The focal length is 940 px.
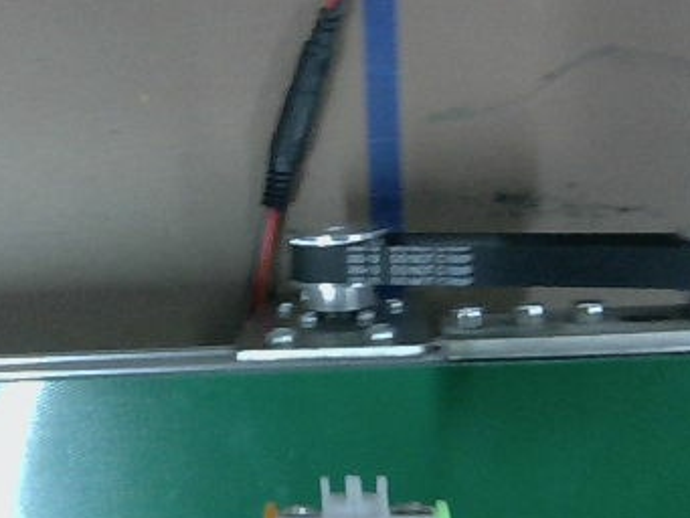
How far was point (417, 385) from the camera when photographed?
21.3cm

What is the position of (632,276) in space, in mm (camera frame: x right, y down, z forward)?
(64, 4, 215)

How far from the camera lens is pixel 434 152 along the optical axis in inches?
10.67

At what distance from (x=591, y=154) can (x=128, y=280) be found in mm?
140

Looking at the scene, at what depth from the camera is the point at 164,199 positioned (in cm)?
27.5

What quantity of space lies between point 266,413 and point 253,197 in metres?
0.08

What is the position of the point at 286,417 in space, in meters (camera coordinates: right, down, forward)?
(-0.014, 0.037, 0.216)

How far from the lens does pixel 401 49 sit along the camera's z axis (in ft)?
0.87

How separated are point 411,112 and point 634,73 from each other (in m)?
0.06

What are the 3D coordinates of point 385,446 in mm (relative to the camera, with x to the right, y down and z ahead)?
(9, 43, 216)

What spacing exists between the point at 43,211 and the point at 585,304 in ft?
0.52

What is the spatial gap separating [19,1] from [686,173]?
19.6 cm

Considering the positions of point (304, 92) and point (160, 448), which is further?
point (304, 92)

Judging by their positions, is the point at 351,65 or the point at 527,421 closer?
the point at 527,421

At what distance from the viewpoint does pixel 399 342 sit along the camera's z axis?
0.21 metres

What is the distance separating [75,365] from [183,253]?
0.07 metres

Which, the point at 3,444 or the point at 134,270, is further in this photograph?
the point at 134,270

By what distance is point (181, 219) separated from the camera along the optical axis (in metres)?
0.28

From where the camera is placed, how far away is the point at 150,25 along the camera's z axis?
267 mm

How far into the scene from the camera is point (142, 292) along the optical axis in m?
0.28

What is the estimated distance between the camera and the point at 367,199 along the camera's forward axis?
0.897 ft
